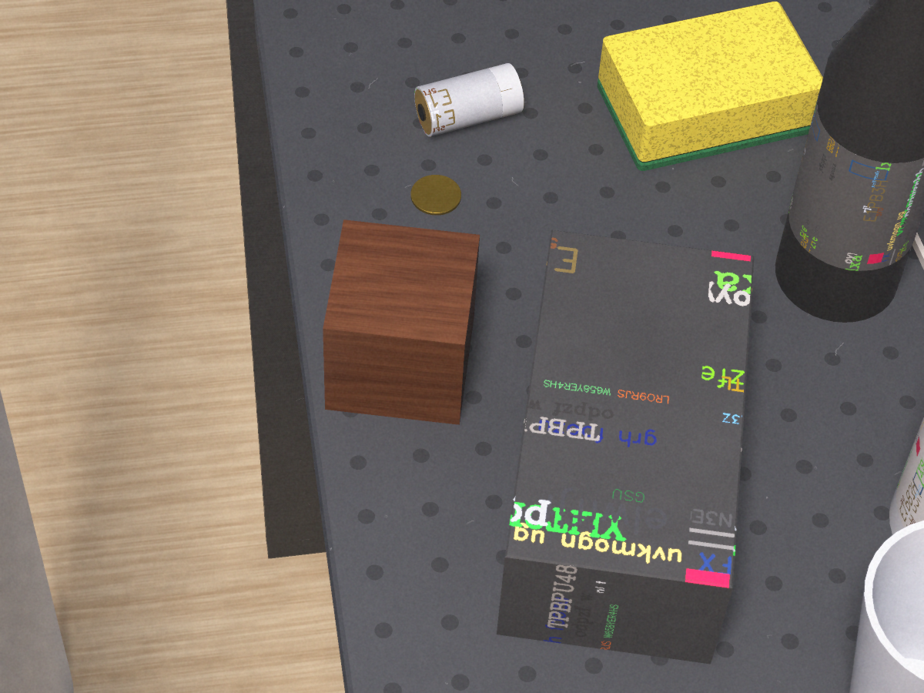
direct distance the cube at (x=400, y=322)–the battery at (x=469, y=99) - 18 cm
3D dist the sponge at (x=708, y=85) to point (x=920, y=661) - 31 cm
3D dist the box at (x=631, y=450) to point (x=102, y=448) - 107 cm
